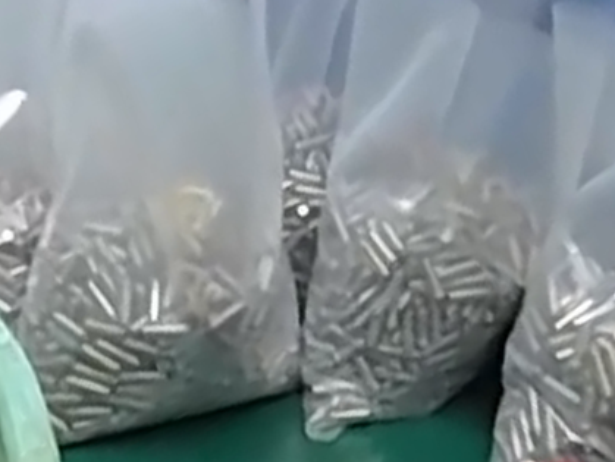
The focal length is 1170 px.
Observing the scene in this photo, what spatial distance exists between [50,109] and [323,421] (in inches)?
8.29

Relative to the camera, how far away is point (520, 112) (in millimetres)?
589

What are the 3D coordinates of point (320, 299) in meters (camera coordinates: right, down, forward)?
(0.007, 0.034, 0.584)

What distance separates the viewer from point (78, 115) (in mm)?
601

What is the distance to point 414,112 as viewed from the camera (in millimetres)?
544

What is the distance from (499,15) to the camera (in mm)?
553

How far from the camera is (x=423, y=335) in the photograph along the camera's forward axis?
1.847 ft

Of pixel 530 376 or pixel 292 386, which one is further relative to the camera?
pixel 292 386

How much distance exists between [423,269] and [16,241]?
205 mm

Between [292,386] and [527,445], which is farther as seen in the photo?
[292,386]

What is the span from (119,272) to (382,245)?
127 millimetres

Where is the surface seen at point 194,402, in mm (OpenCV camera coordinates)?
(-53, 80, 560)

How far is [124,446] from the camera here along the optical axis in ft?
1.820

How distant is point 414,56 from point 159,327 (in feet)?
0.556

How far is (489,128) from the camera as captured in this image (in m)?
0.594

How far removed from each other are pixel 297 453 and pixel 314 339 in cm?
5.7

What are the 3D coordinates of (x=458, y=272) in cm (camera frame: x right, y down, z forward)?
(7.1, 1.9, 55.0)

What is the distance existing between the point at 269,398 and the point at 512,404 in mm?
124

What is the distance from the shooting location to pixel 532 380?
20.68 inches

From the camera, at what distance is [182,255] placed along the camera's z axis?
54.9 centimetres
